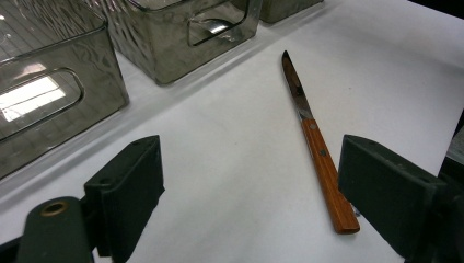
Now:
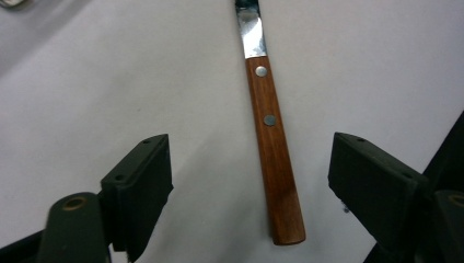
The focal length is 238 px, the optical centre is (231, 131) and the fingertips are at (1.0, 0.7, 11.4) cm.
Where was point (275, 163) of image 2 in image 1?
[330, 177]
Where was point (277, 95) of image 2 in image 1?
[324, 140]
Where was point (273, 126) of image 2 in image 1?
[325, 156]
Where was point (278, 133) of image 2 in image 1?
[328, 159]
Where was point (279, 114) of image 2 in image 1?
[327, 150]
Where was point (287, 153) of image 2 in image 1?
[336, 172]
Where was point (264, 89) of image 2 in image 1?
[316, 135]
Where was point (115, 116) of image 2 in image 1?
[220, 146]
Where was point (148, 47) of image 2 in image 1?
[240, 110]
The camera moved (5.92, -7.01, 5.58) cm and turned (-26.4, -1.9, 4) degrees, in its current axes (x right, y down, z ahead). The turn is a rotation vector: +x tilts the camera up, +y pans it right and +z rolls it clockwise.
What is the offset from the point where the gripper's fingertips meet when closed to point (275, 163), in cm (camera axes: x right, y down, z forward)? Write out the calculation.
In image 1: (330, 177)
Lens distortion: small
With the camera's turn undone = (330, 177) rotated by (26.4, 1.9, -4) degrees = (341, 57)
Shift in y = 57 − 163 = -106 px
Pixels from centre = 57 − 131 = -74 px
Depth = (focal length × move down − pixels from centre × move ahead) / shift = (238 × (-7.01) − (-74) × 5.58) / (-106) = (-1668.38 − (-412.92)) / (-106) = -1255.46 / (-106) = 11.8 cm
Right of the camera = (x − centre x) × depth / focal length = (275 − 231) × 11.8 / 238 = 2.2 cm
Down from the camera = (y − centre y) × depth / focal length = (163 − 131) × 11.8 / 238 = 1.6 cm
Offset = (right, down, depth) − fingertips = (2.2, 1.6, 11.8) − (1.0, 0.7, 11.4) = (1.2, 0.9, 0.4) cm
Between the fingers? yes
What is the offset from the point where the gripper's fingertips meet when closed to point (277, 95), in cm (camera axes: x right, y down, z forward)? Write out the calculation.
In image 1: (324, 140)
Lens distortion: small
With the camera's turn undone = (324, 140) rotated by (26.4, 1.9, -4) degrees = (340, 15)
Shift in y = 15 − 95 = -80 px
Pixels from centre = 15 − 131 = -116 px
Depth = (focal length × move down − pixels from centre × move ahead) / shift = (238 × (-7.01) − (-116) × 5.58) / (-80) = (-1668.38 − (-647.28)) / (-80) = -1021.1 / (-80) = 12.8 cm
Right of the camera = (x − centre x) × depth / focal length = (277 − 231) × 12.8 / 238 = 2.5 cm
Down from the camera = (y − centre y) × depth / focal length = (95 − 131) × 12.8 / 238 = -1.9 cm
Offset = (right, down, depth) − fingertips = (2.5, -1.9, 12.8) − (1.0, 0.7, 11.4) = (1.5, -2.6, 1.4) cm
Between the fingers? no
